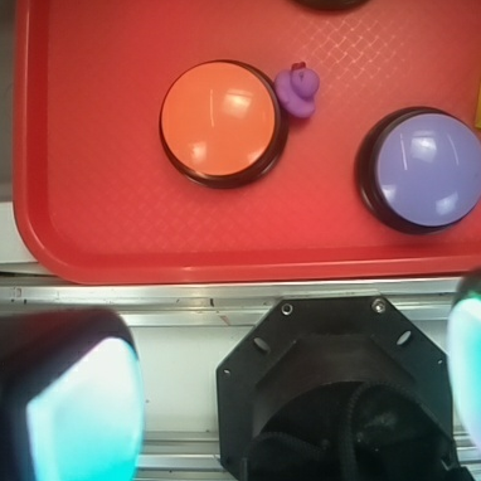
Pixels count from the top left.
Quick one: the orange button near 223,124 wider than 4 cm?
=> yes
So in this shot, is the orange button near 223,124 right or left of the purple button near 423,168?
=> left
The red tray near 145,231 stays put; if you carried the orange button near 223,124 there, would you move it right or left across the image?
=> left
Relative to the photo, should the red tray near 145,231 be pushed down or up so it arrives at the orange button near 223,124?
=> up
